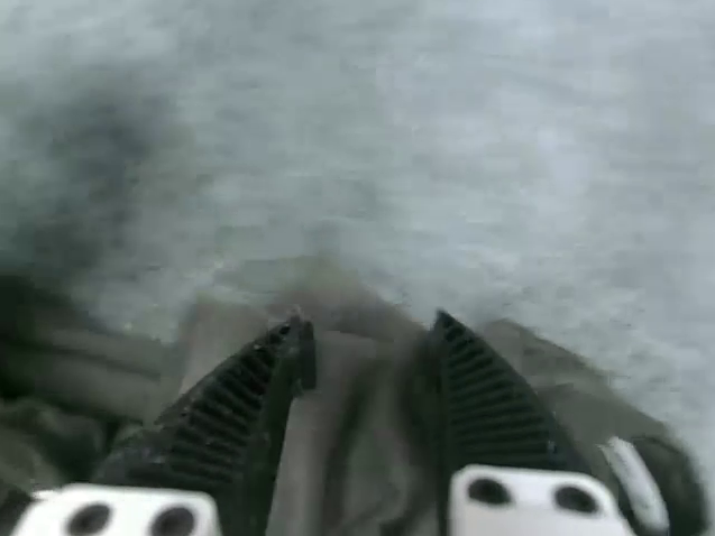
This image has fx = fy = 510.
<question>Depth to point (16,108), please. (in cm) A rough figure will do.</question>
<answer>15 centimeters</answer>
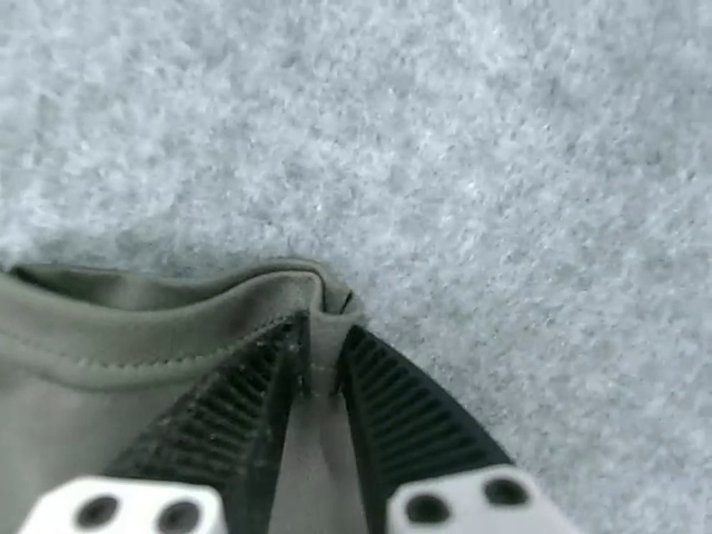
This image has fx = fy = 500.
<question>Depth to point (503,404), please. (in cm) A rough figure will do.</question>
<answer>14 centimeters</answer>
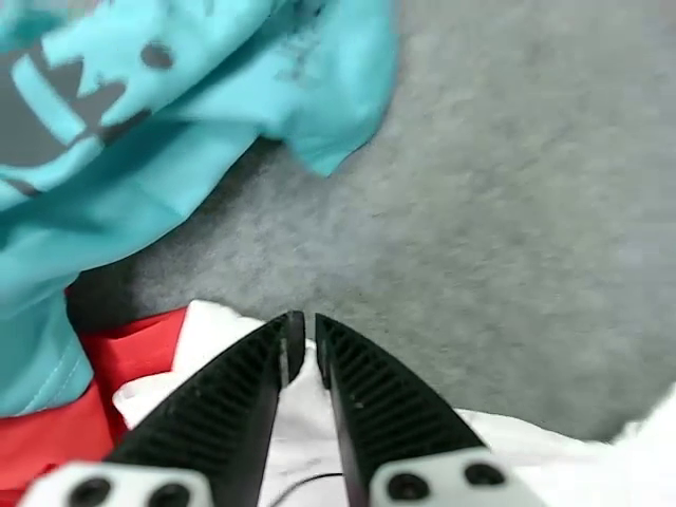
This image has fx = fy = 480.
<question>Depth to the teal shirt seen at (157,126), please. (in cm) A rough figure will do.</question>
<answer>18 centimeters</answer>
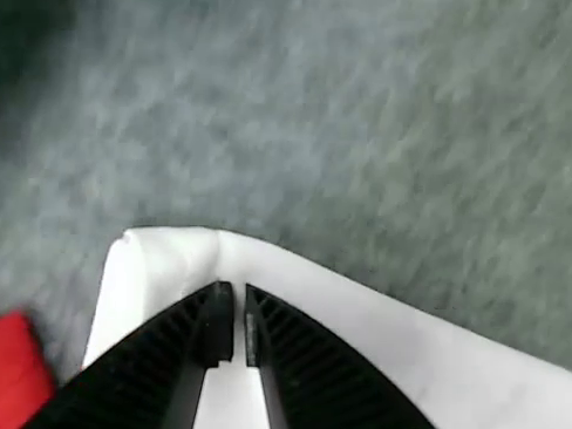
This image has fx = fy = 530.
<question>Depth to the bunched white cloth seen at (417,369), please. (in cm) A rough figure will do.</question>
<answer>13 centimeters</answer>
